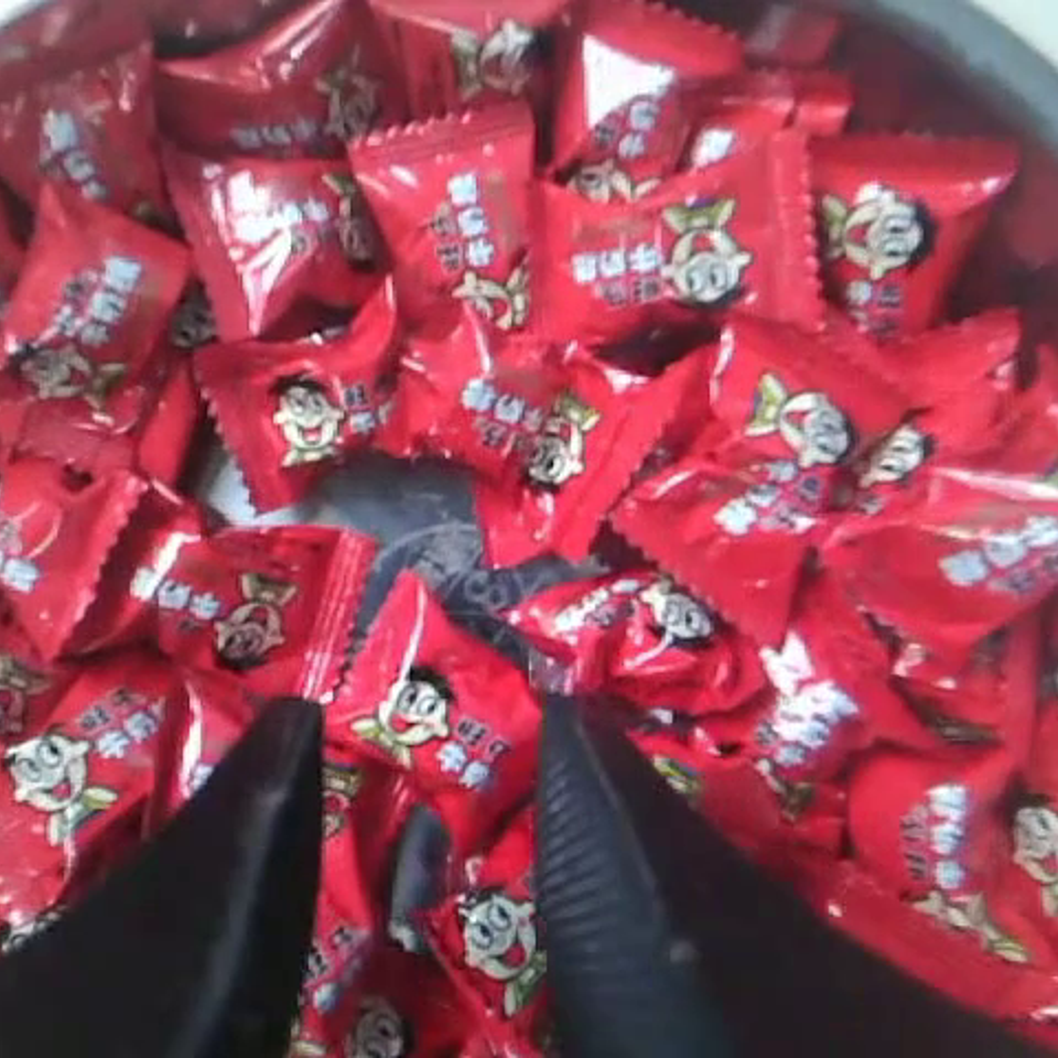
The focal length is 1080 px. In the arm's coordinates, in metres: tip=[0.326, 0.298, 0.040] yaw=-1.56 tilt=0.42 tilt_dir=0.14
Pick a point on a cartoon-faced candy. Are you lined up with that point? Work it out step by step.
Cartoon-faced candy: pixel (708, 263)
Spot straight below the gripper: (442, 721)
Gap right in the image ≈ 0.037 m
Gap up in the image ≈ 0.068 m
Image right, in the arm's axes = (cos(yaw), sin(yaw)) = (cos(-1.56), sin(-1.56)) = (0.011, -1.000)
Image up, in the arm's axes = (-sin(yaw), cos(yaw)) = (1.000, 0.011)
Move = gap right × image right + gap up × image up = 0.037 × (0.011, -1.000) + 0.068 × (1.000, 0.011) = (0.068, -0.036) m
New position = tip + move = (0.326, 0.298) + (0.068, -0.036) = (0.394, 0.262) m
Distance to move = √(0.068² + (-0.036)²) = 0.077 m
Lined up (within 0.02 m)? 0.077 ≥ 0.02, so no
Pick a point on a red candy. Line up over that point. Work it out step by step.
Red candy: pixel (281, 236)
Spot straight below the gripper: (442, 721)
Gap right in the image ≈ -0.025 m
Gap up in the image ≈ 0.070 m
Image right, in the arm's axes = (cos(yaw), sin(yaw)) = (cos(-1.56), sin(-1.56)) = (0.011, -1.000)
Image up, in the arm's axes = (-sin(yaw), cos(yaw)) = (1.000, 0.011)
Move = gap right × image right + gap up × image up = -0.025 × (0.011, -1.000) + 0.070 × (1.000, 0.011) = (0.070, 0.026) m
New position = tip + move = (0.326, 0.298) + (0.070, 0.026) = (0.396, 0.324) m
Distance to move = √(0.070² + 0.026²) = 0.075 m
Lined up to begin with (within 0.02 m)? 0.075 ≥ 0.02, so no
